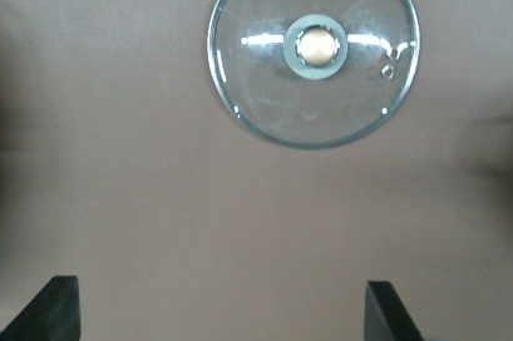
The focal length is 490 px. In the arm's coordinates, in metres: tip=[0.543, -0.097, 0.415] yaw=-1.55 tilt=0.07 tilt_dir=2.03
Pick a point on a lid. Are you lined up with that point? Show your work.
Lid: pixel (315, 30)
Where the gripper would land: (266, 134)
Gap right in the image ≈ 0.056 m
Gap up in the image ≈ 0.117 m
Image right, in the arm's axes = (cos(yaw), sin(yaw)) = (cos(-1.55), sin(-1.55)) = (0.021, -1.000)
Image up, in the arm's axes = (-sin(yaw), cos(yaw)) = (1.000, 0.021)
Move = gap right × image right + gap up × image up = 0.056 × (0.021, -1.000) + 0.117 × (1.000, 0.021) = (0.118, -0.054) m
Goal = tip + move = (0.543, -0.097) + (0.118, -0.054) = (0.661, -0.151) m
Length of the move = √(0.118² + (-0.054)²) = 0.130 m
Lined up (within 0.02 m)? 0.130 ≥ 0.02, so no
